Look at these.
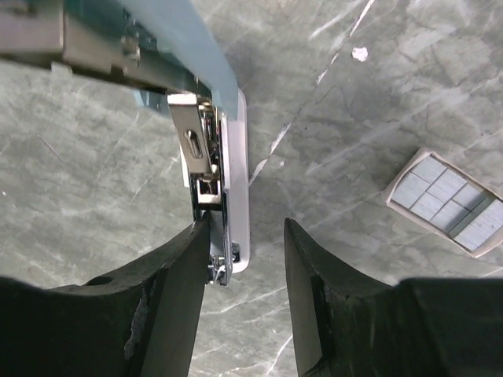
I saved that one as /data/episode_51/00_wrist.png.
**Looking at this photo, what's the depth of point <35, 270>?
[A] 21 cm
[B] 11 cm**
A

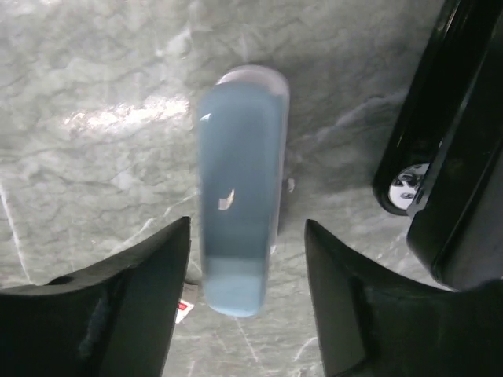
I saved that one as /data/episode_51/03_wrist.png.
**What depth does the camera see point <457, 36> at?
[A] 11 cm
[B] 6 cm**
A

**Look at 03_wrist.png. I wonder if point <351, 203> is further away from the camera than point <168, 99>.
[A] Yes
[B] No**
A

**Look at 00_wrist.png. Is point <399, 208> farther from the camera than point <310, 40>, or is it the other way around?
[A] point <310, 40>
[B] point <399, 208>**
B

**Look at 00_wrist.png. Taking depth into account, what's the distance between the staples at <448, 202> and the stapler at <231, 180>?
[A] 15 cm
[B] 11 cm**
B

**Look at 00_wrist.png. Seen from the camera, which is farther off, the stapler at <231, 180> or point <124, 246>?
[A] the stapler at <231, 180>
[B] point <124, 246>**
B

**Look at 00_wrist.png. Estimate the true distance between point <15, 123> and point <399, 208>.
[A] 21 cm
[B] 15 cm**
A

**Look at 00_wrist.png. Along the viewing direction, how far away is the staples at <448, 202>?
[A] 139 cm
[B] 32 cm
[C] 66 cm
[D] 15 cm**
D

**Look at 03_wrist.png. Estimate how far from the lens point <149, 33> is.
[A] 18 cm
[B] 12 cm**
B

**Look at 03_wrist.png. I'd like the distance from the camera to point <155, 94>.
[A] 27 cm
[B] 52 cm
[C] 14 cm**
C

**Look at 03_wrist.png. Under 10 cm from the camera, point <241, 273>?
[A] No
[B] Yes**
A

